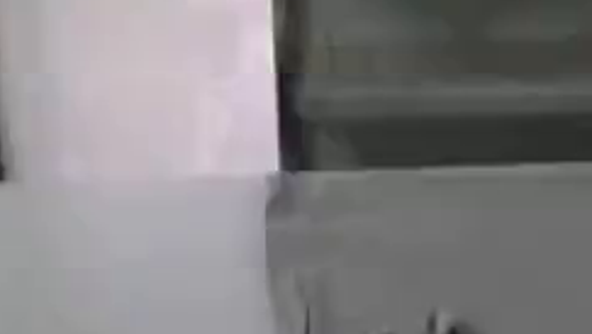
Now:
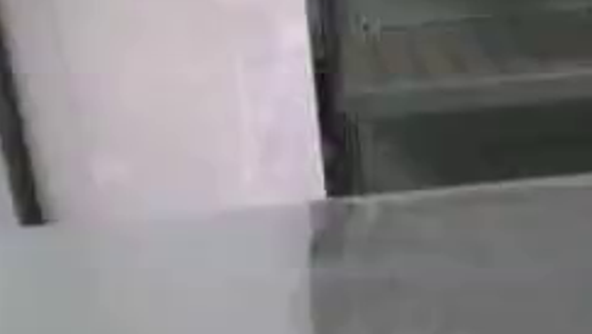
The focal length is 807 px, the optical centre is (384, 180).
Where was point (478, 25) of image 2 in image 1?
[430, 43]
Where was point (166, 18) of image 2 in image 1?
[139, 17]
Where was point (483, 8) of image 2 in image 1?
[435, 28]
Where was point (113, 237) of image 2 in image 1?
[100, 194]
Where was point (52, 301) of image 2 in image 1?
[52, 237]
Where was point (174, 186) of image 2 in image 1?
[135, 177]
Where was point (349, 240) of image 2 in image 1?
[298, 205]
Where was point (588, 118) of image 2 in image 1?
[526, 135]
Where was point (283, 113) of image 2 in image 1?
[244, 114]
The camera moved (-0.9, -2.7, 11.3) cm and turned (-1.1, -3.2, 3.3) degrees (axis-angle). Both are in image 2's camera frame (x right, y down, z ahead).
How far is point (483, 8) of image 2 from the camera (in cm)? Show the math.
Same point in image 1: (435, 28)
Lens distortion: small
With the camera's turn undone = (435, 28) rotated by (1.1, 3.2, -3.3) degrees = (471, 7)
Parallax in x = 471 - 483 = -12 px
Pixels from centre = 471 - 384 = 87 px
Depth = (focal length × move right - pixels from centre × move ahead) / parallax = (807 × (-0.9) - 87 × 11.3) / (-12) = (-726.3 - 983.1) / (-12) = -1709.4 / (-12) = 142.5 cm
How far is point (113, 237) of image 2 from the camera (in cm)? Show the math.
Same point in image 1: (100, 194)
Lens distortion: small
With the camera's turn undone = (100, 194) rotated by (1.1, 3.2, -3.3) degrees = (151, 193)
Parallax in y = 193 - 237 = -44 px
Pixels from centre = 193 - 180 = 13 px
Depth = (focal length × move down - pixels from centre × move ahead) / parallax = (807 × (-2.7) - 13 × 11.3) / (-44) = (-2178.9 - 146.9) / (-44) = -2325.8 / (-44) = 52.9 cm
